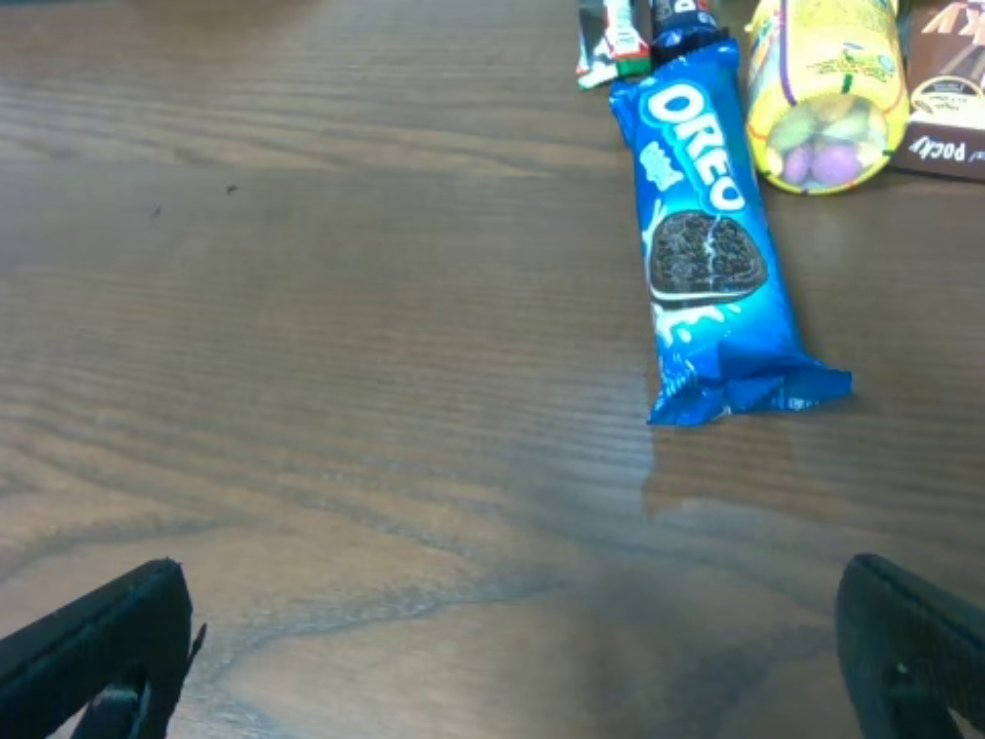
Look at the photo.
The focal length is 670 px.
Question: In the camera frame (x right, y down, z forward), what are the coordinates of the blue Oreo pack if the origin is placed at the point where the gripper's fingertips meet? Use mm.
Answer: 67, -77, 118

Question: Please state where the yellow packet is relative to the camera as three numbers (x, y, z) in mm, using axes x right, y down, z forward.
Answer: 115, -97, 233

